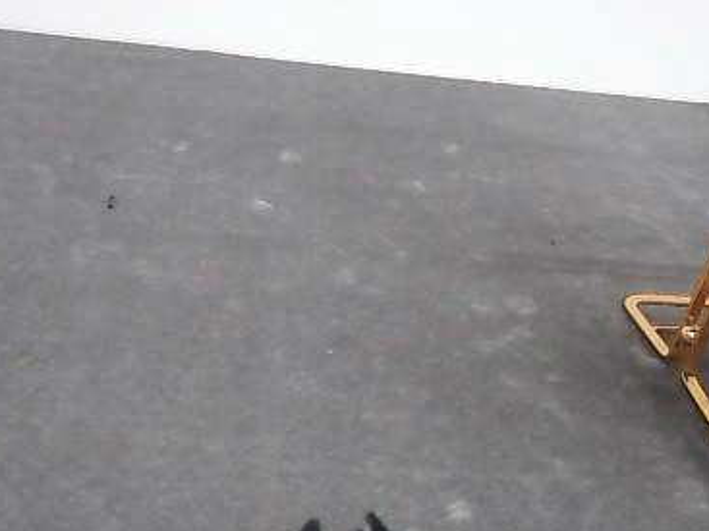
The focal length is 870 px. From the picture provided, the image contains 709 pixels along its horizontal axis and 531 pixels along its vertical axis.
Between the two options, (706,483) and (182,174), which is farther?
(182,174)

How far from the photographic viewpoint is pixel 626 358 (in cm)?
39.1

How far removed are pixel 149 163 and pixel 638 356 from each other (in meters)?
0.287

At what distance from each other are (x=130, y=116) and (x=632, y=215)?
0.318 meters

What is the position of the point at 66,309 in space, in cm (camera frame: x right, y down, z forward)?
(-12.0, 1.9, 36.4)

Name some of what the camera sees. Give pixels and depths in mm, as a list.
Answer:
- bare grey counter (85, 298): 374 mm

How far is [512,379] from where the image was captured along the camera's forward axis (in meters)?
0.365

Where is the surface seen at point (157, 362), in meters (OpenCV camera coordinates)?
(-0.077, 0.038, 0.341)

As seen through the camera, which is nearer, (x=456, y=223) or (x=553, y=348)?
(x=553, y=348)

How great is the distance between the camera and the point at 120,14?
0.692 metres

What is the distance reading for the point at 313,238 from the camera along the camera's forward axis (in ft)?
1.488

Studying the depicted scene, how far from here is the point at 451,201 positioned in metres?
0.518

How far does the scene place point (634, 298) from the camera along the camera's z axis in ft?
1.438

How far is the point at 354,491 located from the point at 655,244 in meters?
0.284

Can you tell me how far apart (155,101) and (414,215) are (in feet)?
0.691

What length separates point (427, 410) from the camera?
13.29 inches

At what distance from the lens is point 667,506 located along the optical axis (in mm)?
307

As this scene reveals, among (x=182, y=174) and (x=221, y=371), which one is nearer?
(x=221, y=371)
